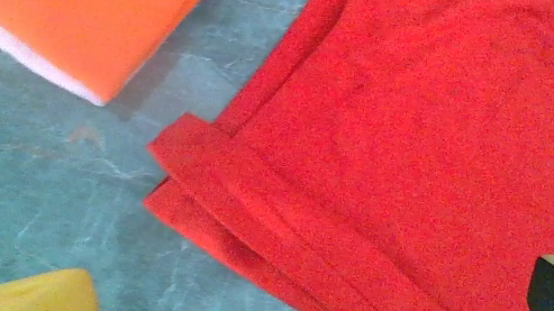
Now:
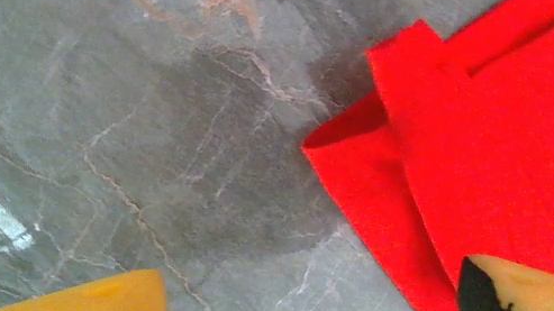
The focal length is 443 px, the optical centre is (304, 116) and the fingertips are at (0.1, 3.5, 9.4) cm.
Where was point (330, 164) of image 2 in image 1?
[159, 206]
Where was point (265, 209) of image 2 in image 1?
[135, 245]
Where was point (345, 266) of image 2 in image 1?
[196, 266]
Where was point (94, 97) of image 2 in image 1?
[15, 210]
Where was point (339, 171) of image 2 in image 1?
[169, 208]
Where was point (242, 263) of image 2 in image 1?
[129, 282]
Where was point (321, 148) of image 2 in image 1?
[149, 199]
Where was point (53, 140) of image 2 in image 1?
out of view
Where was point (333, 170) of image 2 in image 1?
[165, 209]
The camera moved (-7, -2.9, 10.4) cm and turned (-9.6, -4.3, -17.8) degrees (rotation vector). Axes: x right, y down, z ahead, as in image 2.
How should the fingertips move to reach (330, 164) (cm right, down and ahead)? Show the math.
Match in image 1: (159, 206)
Lens distortion: small
Without the rotation = (159, 206) rotated by (9.6, 4.3, 17.8) degrees = (187, 89)
Shift in x = 187 - 330 = -143 px
Pixels from centre = 187 - 304 = -117 px
Depth = (focal length × move right - pixels from centre × move ahead) / shift = (443 × (-7) - (-117) × 10.4) / (-143) = (-3101 - (-1216.8)) / (-143) = -1884.2 / (-143) = 13.2 cm
Right of the camera = (x - centre x) × depth / focal length = (330 - 304) × 13.2 / 443 = 0.8 cm
Down from the camera = (y - centre y) × depth / focal length = (164 - 116) × 13.2 / 443 = 1.4 cm
From the fingertips = (right, down, depth) - fingertips = (0.8, 1.4, 13.2) - (0.1, 3.5, 9.4) = (0.7, -2.1, 3.8) cm
If I closed now, would that point be between the fingertips? no
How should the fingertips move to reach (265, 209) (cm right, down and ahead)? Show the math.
Match in image 1: (135, 245)
Lens distortion: small
Without the rotation = (135, 245) rotated by (9.6, 4.3, 17.8) degrees = (157, 117)
Shift in x = 157 - 265 = -108 px
Pixels from centre = 157 - 304 = -147 px
Depth = (focal length × move right - pixels from centre × move ahead) / shift = (443 × (-7) - (-147) × 10.4) / (-108) = (-3101 - (-1528.8)) / (-108) = -1572.2 / (-108) = 14.6 cm
Right of the camera = (x - centre x) × depth / focal length = (265 - 304) × 14.6 / 443 = -1.3 cm
Down from the camera = (y - centre y) × depth / focal length = (209 - 116) × 14.6 / 443 = 3.1 cm
From the fingertips = (right, down, depth) - fingertips = (-1.3, 3.1, 14.6) - (0.1, 3.5, 9.4) = (-1.4, -0.4, 5.2) cm
If I closed now, would that point be between the fingertips? no
